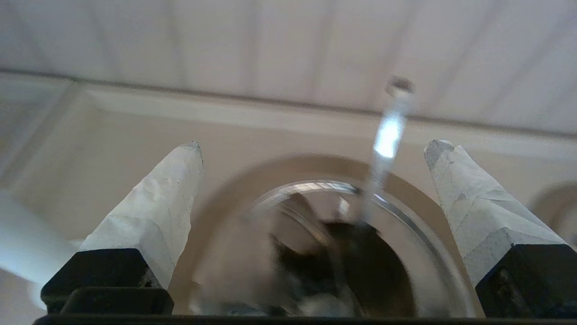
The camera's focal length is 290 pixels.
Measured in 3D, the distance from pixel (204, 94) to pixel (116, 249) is 318 millimetres.
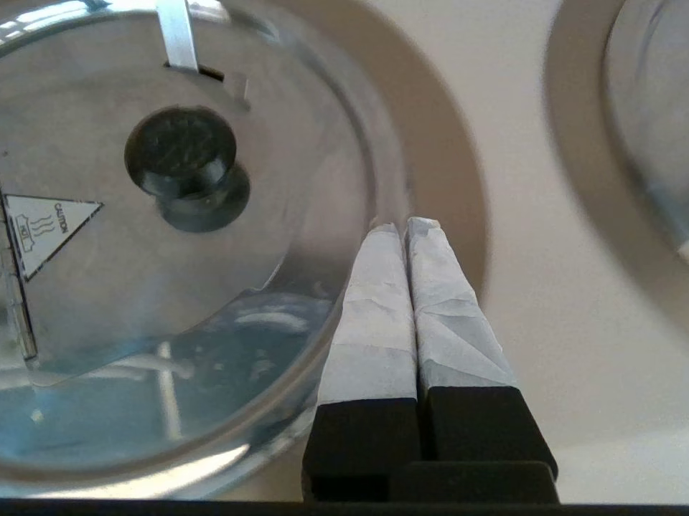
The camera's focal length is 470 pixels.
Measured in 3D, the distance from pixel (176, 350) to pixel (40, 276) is 67 millimetres.
